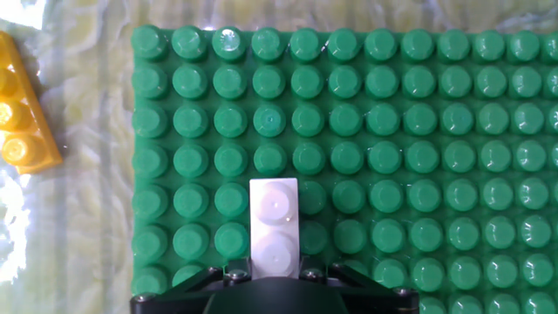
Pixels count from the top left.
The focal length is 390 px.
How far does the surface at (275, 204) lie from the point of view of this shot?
approx. 20.0 centimetres
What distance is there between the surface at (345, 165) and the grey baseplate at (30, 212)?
No grey baseplate in view, so I can't say.
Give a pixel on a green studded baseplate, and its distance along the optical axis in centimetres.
(392, 131), 32.3 centimetres
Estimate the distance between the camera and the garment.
I can't see the garment here.
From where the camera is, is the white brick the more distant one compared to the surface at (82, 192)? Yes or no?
no
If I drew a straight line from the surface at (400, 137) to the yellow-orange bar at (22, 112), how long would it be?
approx. 31.7 centimetres
